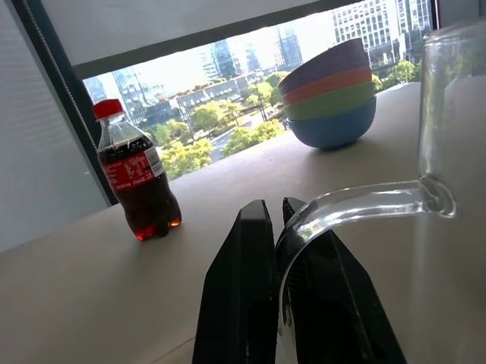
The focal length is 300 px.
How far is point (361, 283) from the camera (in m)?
0.063
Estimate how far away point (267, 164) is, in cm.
45.4
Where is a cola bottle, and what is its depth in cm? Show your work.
Position in the image: (129, 159)
Opposite edges: (103, 101), (163, 235)
Apparent size = √((163 - 103)² + (235 - 101)²) = 147 px
Real size ≈ 15.1 cm
Depth = focal length · real size / apparent size = 300 · 15.1 / 147 = 30.8 cm
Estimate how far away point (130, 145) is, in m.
0.296
